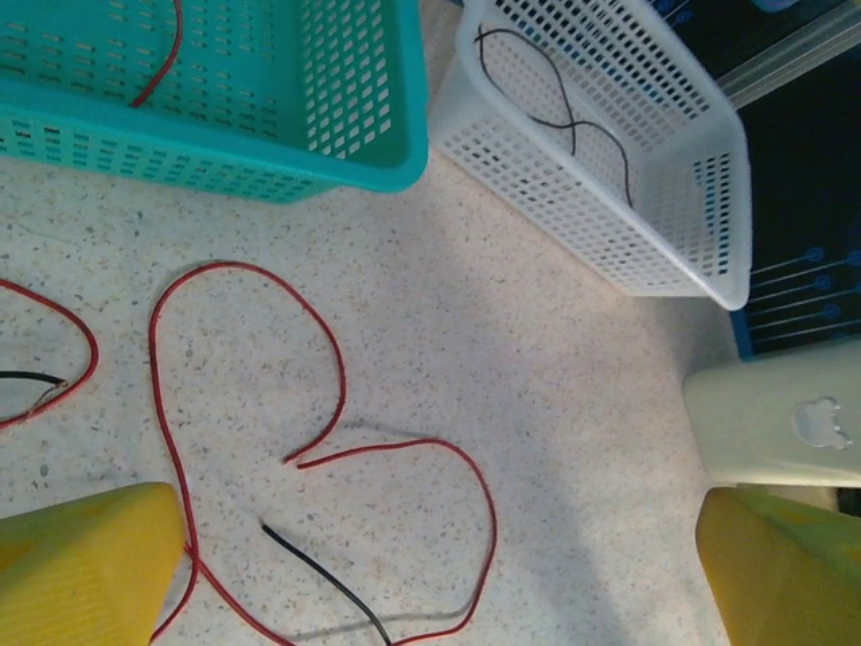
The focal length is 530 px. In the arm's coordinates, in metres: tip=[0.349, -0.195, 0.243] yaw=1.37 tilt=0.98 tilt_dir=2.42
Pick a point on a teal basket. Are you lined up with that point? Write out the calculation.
Teal basket: pixel (288, 100)
Where the gripper would land if lowered straight down: (177, 505)
Gap right in the picture ~ 0.029 m
Gap up in the picture ~ 0.266 m
Picture right, in the arm's axes = (cos(yaw), sin(yaw)) = (cos(1.37), sin(1.37)) = (0.199, 0.980)
Picture up, in the arm's axes = (-sin(yaw), cos(yaw)) = (-0.980, 0.199)
Move = gap right * picture right + gap up * picture up = 0.029 * (0.199, 0.980) + 0.266 * (-0.980, 0.199) = (-0.255, 0.081) m
New position = tip + move = (0.349, -0.195) + (-0.255, 0.081) = (0.094, -0.114) m
Length of the move = sqrt((-0.255)**2 + 0.081**2) = 0.268 m
Lined up (within 0.02 m)? 0.268 >= 0.02, so no
